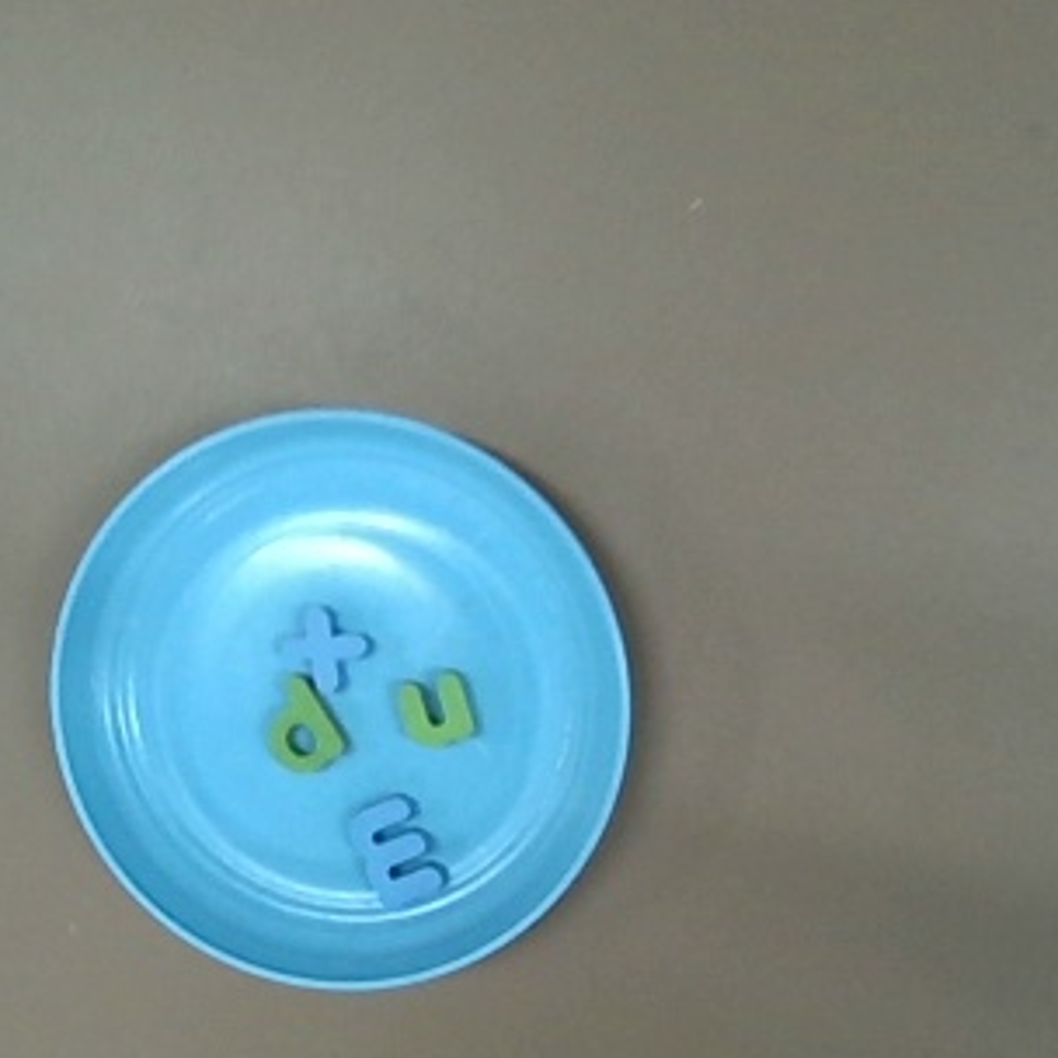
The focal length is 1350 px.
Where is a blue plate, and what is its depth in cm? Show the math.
Position in the image: (339, 673)
Endpoints: (53, 699), (628, 699)
Apparent size = 628 - 53 = 575 px
Actual size ≈ 19.8 cm
Depth = focal length × actual size / apparent size = 1350 × 19.8 / 575 = 46.5 cm
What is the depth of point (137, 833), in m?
0.480
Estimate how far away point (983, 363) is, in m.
0.444
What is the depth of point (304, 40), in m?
0.454
